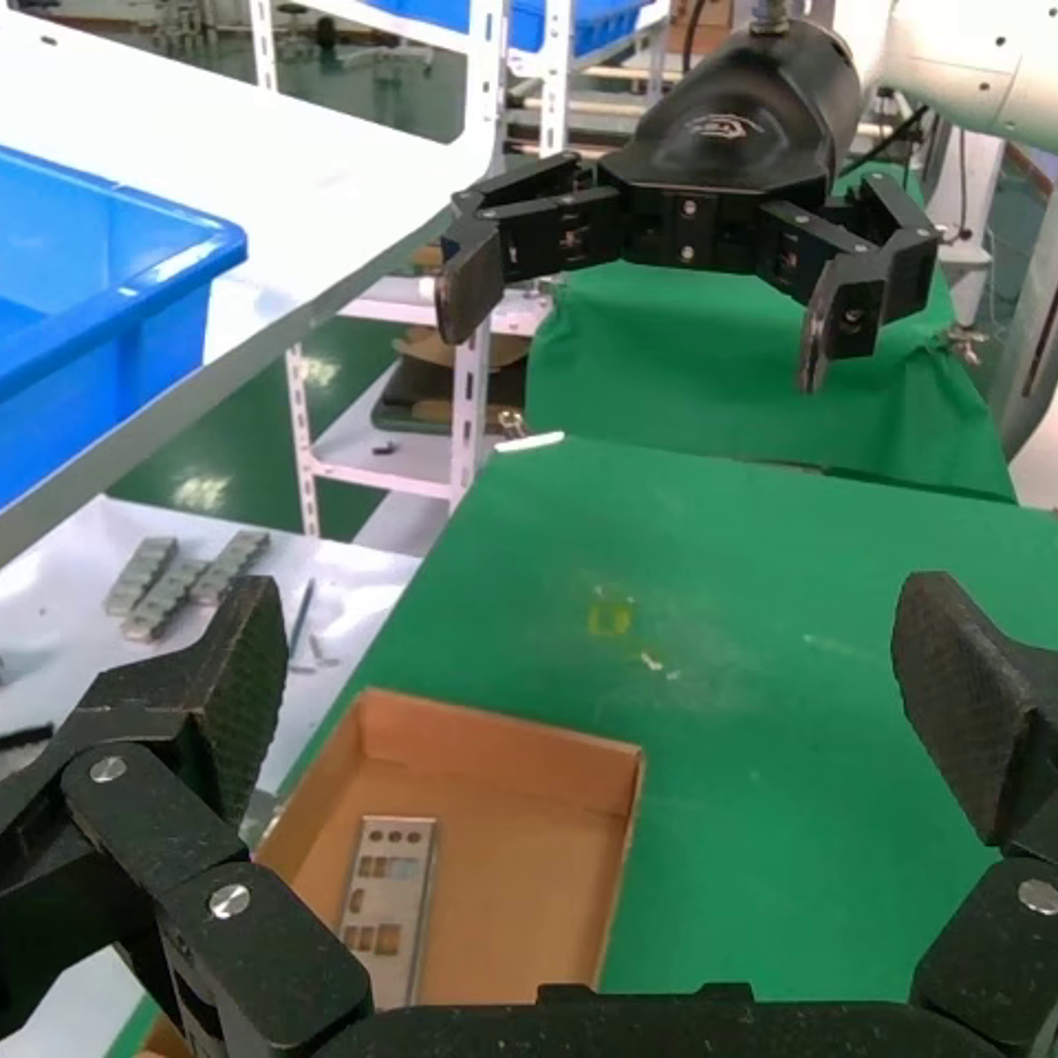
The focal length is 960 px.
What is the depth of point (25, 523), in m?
0.342
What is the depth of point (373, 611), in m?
0.927
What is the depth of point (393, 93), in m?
4.852
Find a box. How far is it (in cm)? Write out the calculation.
Location: (527, 787)
Edge pixels: (423, 943), (474, 710)
Apparent span = √((474 - 423)² + (943 - 710)²) = 239 px
Actual span ≈ 13.5 cm
Depth = focal length × actual span / apparent span = 960 × 13.5 / 239 = 54.2 cm
